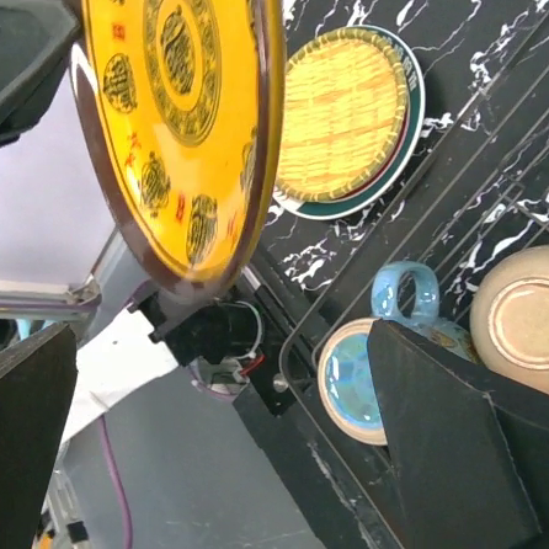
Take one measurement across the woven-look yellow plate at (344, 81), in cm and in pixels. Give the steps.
Real size ≈ 17.4 cm
Edge pixels: (337, 198), (352, 27)
Size in pixels = sqrt((352 - 337)^2 + (198 - 27)^2) = 172 px
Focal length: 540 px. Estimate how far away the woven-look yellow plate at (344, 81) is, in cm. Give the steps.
Distance from the camera = focal length * real size / size in pixels = 540 * 17.4 / 172 = 54.6 cm
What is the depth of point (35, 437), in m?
0.115
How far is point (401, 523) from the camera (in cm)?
47.1
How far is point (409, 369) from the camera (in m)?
0.116
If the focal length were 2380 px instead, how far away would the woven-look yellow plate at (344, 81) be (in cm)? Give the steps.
Distance from the camera = focal length * real size / size in pixels = 2380 * 17.4 / 172 = 240.8 cm
